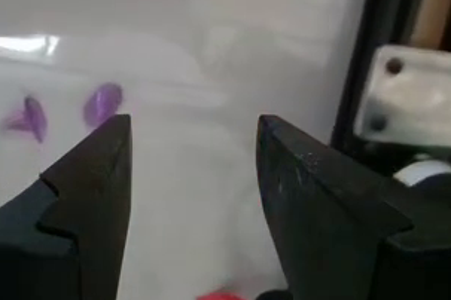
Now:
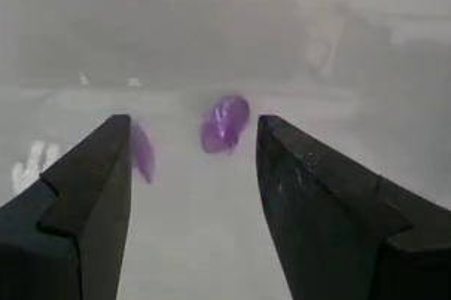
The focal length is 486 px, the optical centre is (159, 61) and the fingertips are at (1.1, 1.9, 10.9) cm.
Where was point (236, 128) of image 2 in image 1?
[112, 108]
